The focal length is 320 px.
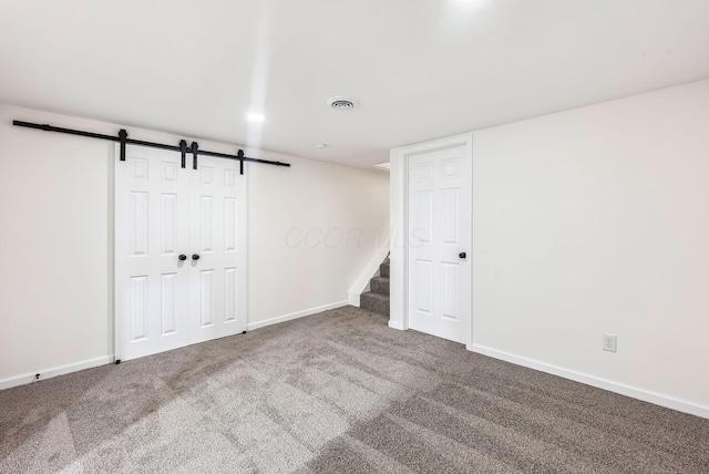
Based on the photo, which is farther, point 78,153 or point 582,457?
point 78,153

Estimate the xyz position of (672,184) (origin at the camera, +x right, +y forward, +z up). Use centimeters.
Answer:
(214, 216, 35)

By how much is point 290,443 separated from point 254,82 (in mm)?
2207

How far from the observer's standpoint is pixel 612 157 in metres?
2.39

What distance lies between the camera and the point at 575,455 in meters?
1.72

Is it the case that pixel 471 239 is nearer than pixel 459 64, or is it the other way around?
pixel 459 64

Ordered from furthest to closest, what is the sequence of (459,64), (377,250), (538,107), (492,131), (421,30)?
(377,250)
(492,131)
(538,107)
(459,64)
(421,30)

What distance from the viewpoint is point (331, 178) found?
4.70 meters

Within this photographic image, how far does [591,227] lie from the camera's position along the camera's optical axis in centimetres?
249

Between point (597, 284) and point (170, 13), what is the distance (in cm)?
318

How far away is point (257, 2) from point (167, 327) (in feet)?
10.0

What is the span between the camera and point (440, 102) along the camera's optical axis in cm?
242

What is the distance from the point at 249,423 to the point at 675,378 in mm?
2832

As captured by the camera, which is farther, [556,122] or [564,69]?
[556,122]

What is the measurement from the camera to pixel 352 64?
1856mm

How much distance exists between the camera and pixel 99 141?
2.84 meters

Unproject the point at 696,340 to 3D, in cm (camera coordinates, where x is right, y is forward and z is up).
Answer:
(223, 210, -68)

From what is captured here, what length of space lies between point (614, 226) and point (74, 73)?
3.77 meters

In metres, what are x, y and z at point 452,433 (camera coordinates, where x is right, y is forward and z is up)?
(0.58, 1.91, -1.17)

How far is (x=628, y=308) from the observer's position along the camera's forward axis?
2.34 m

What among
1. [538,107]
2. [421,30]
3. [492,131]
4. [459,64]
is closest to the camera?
[421,30]

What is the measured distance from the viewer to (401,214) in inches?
152

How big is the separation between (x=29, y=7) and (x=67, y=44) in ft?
0.96
